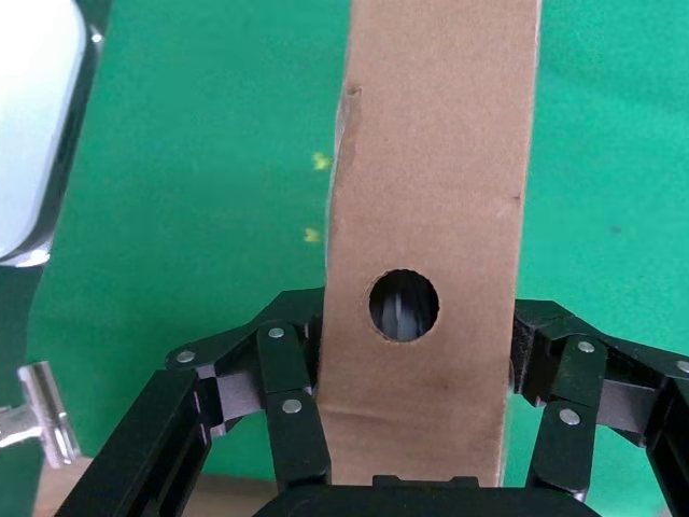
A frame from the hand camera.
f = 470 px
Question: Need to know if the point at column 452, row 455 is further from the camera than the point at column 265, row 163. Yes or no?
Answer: no

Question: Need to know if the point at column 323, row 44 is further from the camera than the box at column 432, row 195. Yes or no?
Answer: yes

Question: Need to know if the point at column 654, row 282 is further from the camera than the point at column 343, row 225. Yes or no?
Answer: yes

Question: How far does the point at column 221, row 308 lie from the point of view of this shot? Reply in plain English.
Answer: Maybe 335 millimeters.

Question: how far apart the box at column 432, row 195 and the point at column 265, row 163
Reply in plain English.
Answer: About 245 millimeters apart.

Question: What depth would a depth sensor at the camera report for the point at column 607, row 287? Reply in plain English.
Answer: Looks like 353 millimeters.

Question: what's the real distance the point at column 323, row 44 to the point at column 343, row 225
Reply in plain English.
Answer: Best guess: 275 millimeters.

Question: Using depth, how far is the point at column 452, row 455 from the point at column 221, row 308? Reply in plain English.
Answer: Somewhere around 245 millimeters.

